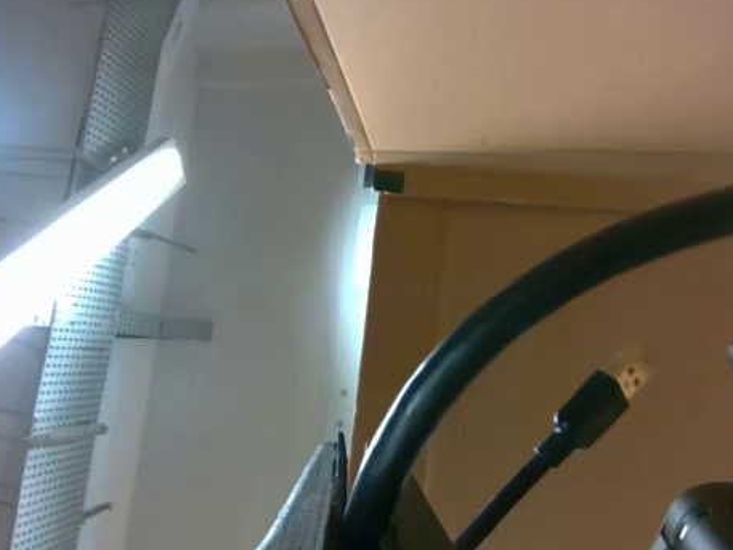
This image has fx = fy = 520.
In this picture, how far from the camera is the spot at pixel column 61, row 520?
Approximately 261.0 centimeters

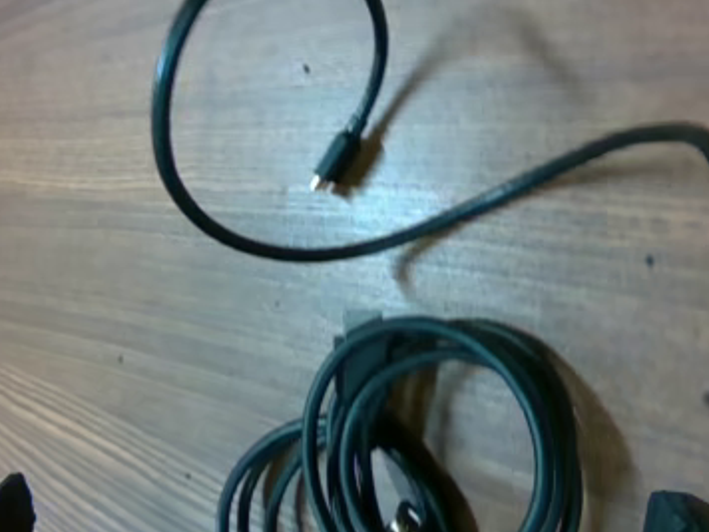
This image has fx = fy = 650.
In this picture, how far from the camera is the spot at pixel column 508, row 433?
Approximately 22.3 centimeters

